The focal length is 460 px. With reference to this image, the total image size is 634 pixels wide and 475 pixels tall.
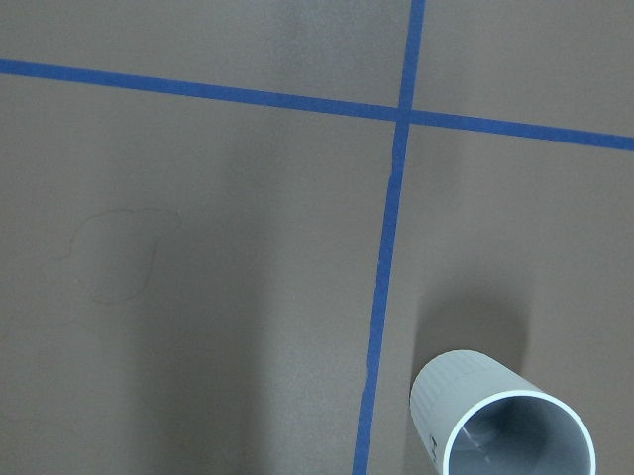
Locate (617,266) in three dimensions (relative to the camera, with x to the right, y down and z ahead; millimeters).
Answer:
(220, 23, 336)

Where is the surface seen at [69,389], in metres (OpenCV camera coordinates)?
(-0.179, 0.111, 0.330)

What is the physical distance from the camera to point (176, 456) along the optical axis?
33.3cm

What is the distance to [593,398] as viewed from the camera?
338mm

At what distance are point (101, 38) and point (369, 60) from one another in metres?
0.191

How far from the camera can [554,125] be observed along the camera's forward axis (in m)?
0.333

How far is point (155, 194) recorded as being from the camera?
327 millimetres

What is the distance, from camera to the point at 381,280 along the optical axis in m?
0.333

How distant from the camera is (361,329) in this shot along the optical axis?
0.333 m

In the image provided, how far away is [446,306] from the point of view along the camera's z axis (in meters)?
0.334

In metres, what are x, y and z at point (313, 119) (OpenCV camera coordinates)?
(-0.003, -0.084, 0.329)

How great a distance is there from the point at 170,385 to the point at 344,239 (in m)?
0.164

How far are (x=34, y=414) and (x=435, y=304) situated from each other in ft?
0.988

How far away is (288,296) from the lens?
1.087 ft

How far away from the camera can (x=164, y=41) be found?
1.063 feet

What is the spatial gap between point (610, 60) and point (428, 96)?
137 millimetres

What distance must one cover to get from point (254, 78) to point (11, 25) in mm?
175

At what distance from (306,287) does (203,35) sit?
7.65 inches
